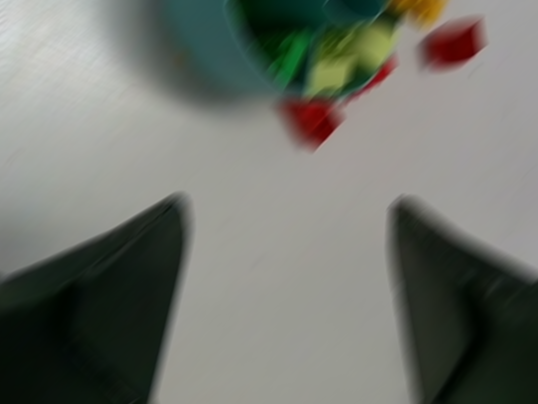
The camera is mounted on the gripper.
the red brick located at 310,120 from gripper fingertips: 0.246 m
